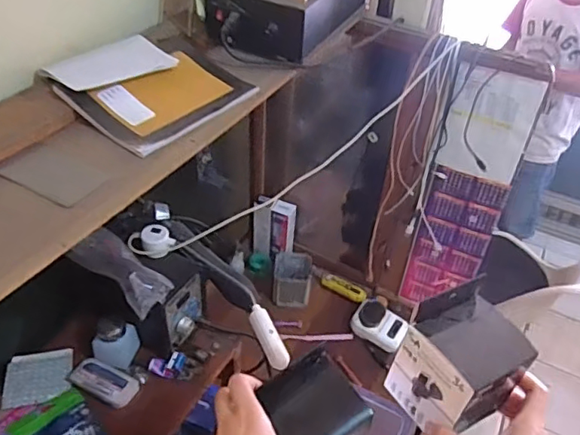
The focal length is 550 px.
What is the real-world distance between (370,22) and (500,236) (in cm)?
174.6

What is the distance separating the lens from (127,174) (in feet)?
1.999

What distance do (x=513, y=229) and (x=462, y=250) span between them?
1440 millimetres

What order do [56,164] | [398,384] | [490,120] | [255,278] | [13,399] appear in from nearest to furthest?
[398,384] < [56,164] < [13,399] < [490,120] < [255,278]

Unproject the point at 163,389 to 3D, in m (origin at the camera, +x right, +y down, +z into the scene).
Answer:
(-0.187, 0.256, 0.813)

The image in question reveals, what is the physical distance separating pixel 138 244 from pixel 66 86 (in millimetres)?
262

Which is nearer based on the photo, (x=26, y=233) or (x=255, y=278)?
(x=26, y=233)

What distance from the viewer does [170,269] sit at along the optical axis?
2.764 feet

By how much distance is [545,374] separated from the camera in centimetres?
257.4

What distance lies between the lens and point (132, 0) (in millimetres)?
918

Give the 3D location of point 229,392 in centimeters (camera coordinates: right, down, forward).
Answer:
(-5.4, 15.5, 48.3)

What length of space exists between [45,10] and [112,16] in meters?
0.124

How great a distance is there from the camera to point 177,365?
855mm

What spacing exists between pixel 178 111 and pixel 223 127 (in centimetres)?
5.9

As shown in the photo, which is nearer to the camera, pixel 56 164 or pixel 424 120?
pixel 56 164

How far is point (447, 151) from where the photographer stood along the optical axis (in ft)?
3.441

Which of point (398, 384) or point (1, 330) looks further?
point (1, 330)

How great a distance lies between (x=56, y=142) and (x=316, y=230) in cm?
136.1

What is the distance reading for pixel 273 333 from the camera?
69.1cm

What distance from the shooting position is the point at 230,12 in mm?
809

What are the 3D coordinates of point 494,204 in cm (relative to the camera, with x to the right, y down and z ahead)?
(41.5, -2.7, 111.2)

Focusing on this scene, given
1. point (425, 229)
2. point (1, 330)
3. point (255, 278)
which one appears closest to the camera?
point (1, 330)

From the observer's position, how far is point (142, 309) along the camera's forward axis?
746 millimetres
